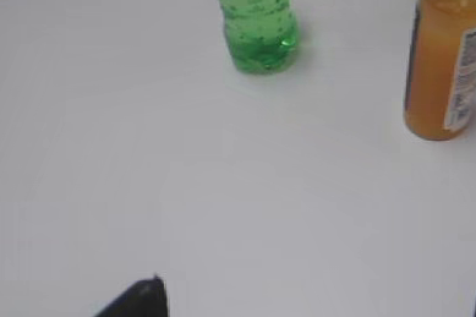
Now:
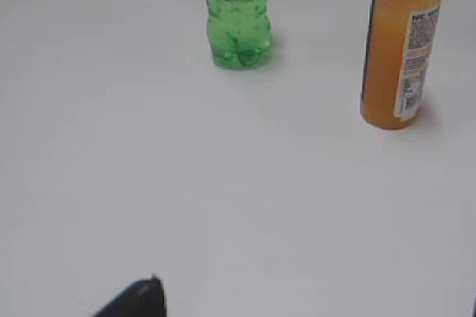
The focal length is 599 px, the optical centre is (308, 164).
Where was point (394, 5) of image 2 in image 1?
[444, 21]
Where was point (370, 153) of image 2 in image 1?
[418, 174]
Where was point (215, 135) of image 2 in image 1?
[246, 163]
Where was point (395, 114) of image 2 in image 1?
[445, 126]
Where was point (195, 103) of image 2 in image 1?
[220, 123]
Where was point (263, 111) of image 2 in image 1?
[296, 128]
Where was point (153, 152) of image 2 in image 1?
[180, 191]
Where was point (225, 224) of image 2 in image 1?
[266, 279]
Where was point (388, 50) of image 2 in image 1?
[436, 69]
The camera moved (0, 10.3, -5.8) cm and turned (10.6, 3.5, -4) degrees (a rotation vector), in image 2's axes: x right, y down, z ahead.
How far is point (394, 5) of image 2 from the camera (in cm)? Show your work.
In image 1: (444, 21)
Lens distortion: small
With the camera's turn undone = (444, 21) rotated by (-10.6, -3.5, 4) degrees = (409, 144)
Parallax in y = 144 - 5 = 139 px
Pixels from centre = 144 - 164 = -20 px
Depth = (focal length * move down - pixels from centre * move ahead) / parallax = (599 * 10.3 - (-20) * (-5.8)) / 139 = (6169.7 - 116) / 139 = 6053.7 / 139 = 43.6 cm
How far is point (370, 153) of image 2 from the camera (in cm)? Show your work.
In image 1: (418, 174)
Lens distortion: small
With the camera's turn undone = (418, 174) rotated by (-10.6, -3.5, 4) degrees = (378, 292)
Parallax in y = 292 - 153 = 139 px
Pixels from centre = 292 - 164 = 128 px
Depth = (focal length * move down - pixels from centre * move ahead) / parallax = (599 * 10.3 - 128 * (-5.8)) / 139 = (6169.7 - (-742.4)) / 139 = 6912.1 / 139 = 49.7 cm
